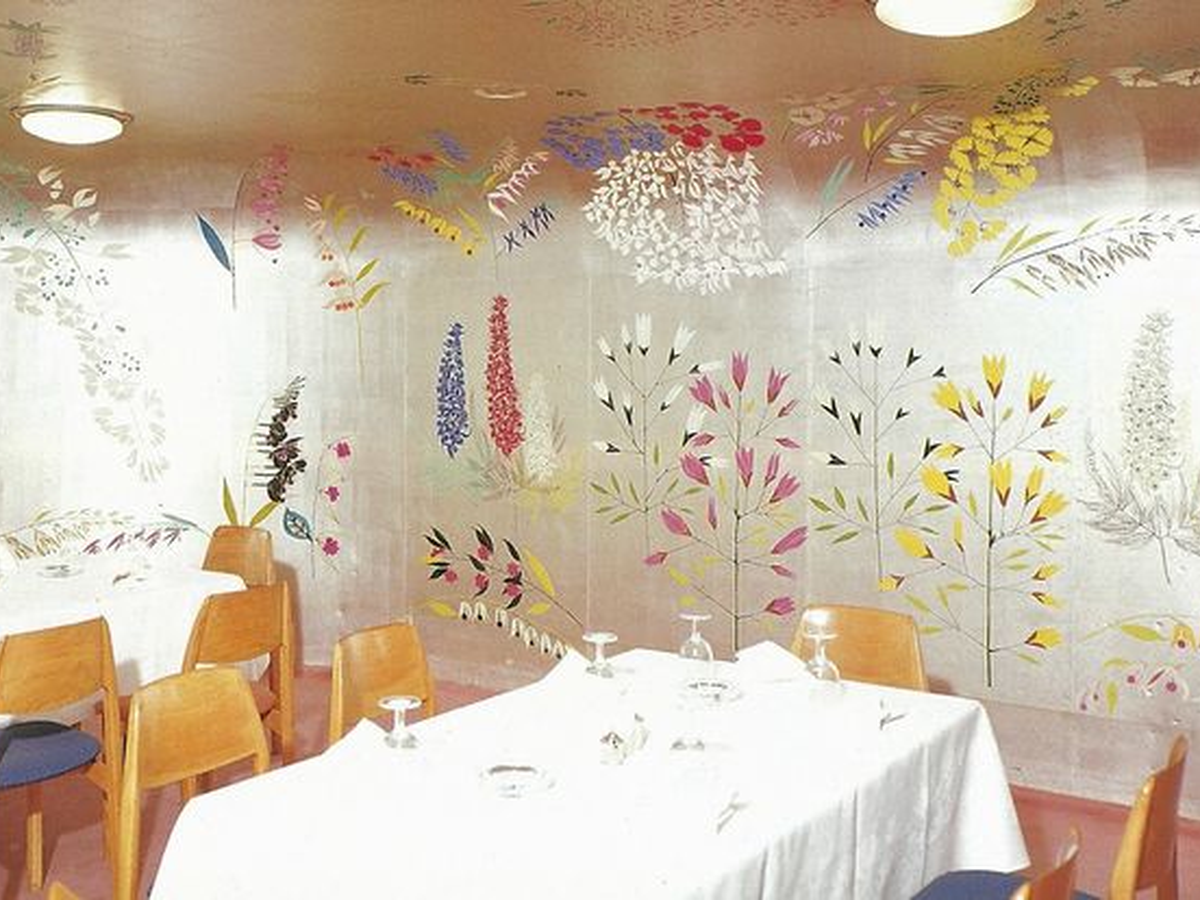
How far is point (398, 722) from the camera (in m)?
2.681
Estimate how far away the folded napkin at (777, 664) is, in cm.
328.1
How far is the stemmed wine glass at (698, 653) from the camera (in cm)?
307.0
